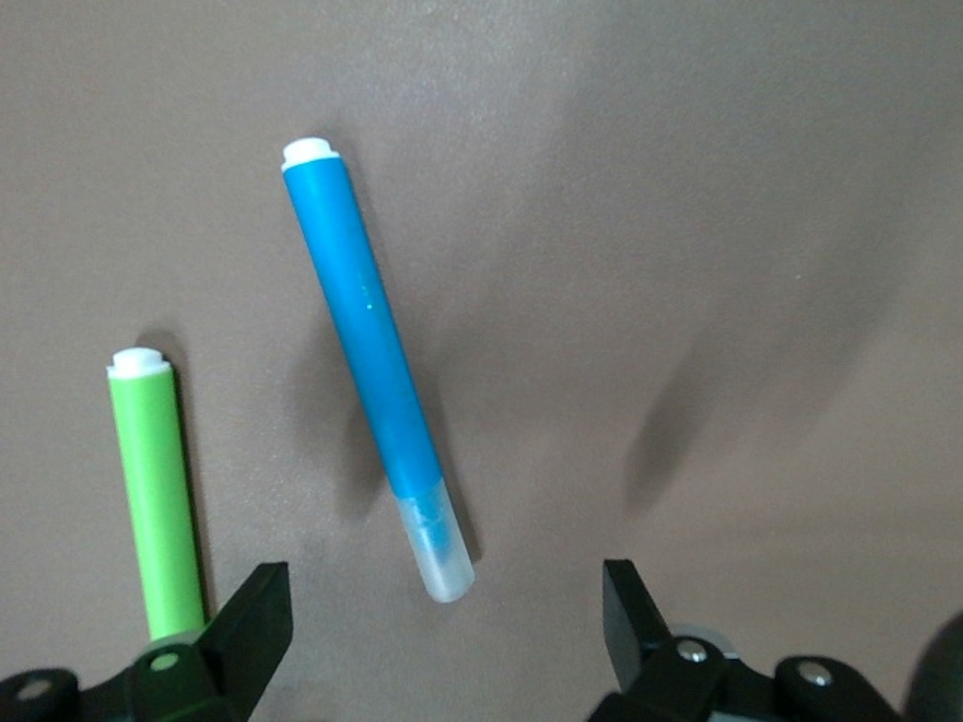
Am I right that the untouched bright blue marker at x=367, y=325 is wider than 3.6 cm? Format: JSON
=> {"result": false}
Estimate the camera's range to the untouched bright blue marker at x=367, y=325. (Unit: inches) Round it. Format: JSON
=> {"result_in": 6}
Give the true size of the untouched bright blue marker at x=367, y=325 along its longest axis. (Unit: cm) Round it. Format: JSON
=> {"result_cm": 13}
